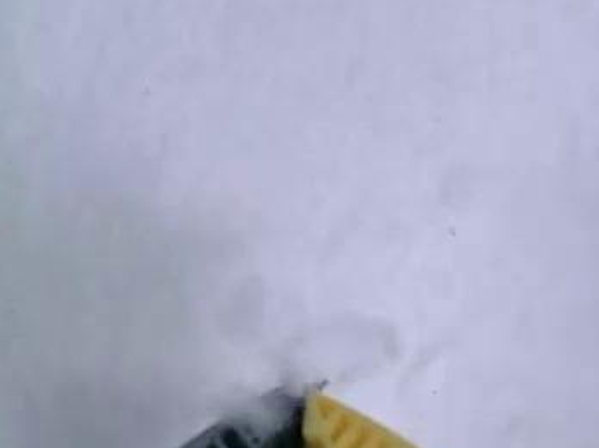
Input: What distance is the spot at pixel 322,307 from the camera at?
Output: 16.3 cm.
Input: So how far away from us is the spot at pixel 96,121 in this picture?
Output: 17.0 cm.
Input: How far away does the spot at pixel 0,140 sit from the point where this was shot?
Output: 16.8 cm.
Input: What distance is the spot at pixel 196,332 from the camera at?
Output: 16.2 cm.
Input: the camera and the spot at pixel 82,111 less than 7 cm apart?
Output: No.
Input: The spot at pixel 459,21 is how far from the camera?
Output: 17.8 cm.
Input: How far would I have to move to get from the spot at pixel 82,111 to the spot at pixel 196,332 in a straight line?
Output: 5.3 cm.
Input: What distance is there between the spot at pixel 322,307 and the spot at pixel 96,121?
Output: 6.2 cm.
